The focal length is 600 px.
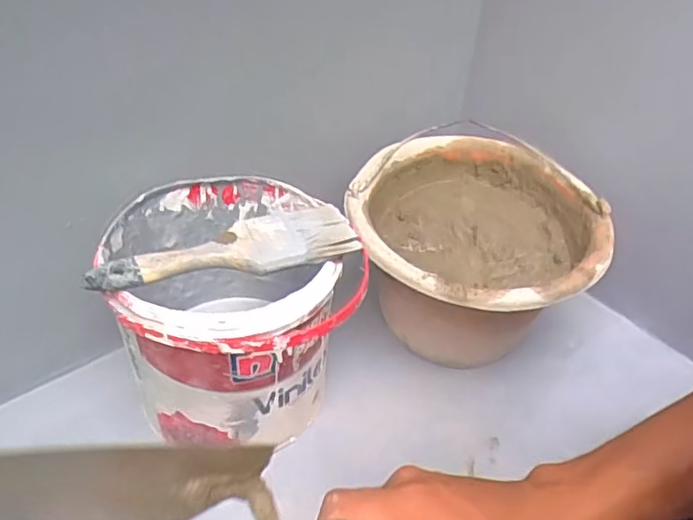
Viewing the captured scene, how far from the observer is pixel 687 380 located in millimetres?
634

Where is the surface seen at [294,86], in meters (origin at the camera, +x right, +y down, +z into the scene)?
(-0.048, -0.163, 0.563)

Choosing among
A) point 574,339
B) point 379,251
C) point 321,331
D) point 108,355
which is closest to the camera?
point 321,331

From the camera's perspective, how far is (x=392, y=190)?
25.77 inches

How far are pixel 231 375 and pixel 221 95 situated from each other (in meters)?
0.280

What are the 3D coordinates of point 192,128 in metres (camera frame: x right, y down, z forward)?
(-0.160, -0.137, 0.626)

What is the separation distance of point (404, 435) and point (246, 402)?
174 mm

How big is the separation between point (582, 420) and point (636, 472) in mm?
276

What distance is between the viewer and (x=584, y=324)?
2.193 feet

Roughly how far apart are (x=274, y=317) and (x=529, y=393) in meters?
0.322

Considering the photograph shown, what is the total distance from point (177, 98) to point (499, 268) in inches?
14.03

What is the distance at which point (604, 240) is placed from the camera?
0.550 m

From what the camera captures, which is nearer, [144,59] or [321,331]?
[321,331]

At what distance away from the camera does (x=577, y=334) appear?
661 mm

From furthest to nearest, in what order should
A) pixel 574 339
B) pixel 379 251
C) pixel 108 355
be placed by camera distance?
pixel 574 339 > pixel 108 355 > pixel 379 251

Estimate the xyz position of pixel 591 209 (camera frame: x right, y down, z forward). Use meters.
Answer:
(0.242, -0.050, 0.586)

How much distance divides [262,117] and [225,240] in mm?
204

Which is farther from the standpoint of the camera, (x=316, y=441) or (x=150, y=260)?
(x=316, y=441)

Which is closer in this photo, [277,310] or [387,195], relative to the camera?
[277,310]

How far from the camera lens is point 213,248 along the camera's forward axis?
44.5 cm

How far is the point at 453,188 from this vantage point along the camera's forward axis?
67.3 centimetres

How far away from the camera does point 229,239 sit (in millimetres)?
456

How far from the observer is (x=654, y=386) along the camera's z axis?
0.630 meters
